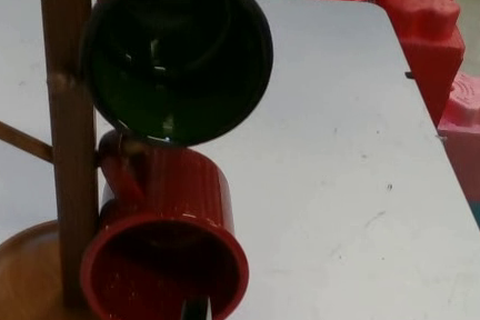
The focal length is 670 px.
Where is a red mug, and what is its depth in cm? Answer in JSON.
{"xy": [163, 249], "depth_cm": 48.2}
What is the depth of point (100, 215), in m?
0.419
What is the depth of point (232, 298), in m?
0.410
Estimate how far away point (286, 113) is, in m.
0.707
